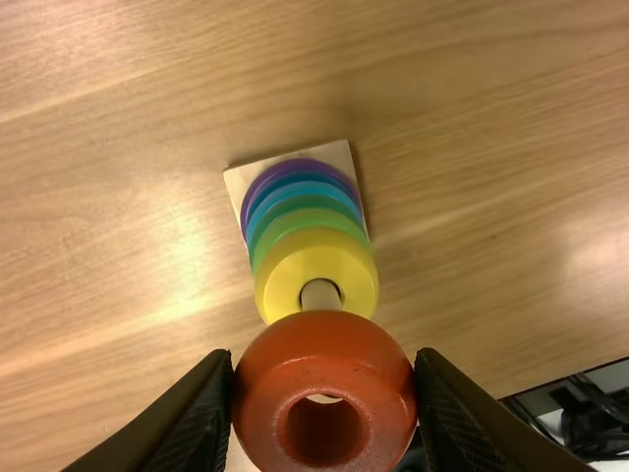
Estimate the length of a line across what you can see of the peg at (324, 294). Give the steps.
True size: about 1.5 cm
Edge pixels: (300, 294), (340, 294)
Size in the image = 340 - 300 = 40 px
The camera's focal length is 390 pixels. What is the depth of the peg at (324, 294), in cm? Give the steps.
Distance = focal length * true size / size in the image = 390 * 1.5 / 40 = 14.6 cm
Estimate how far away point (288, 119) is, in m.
0.26
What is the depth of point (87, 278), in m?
0.28
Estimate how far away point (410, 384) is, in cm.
7.0
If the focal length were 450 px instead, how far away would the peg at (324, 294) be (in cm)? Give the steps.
Distance = focal length * true size / size in the image = 450 * 1.5 / 40 = 16.9 cm
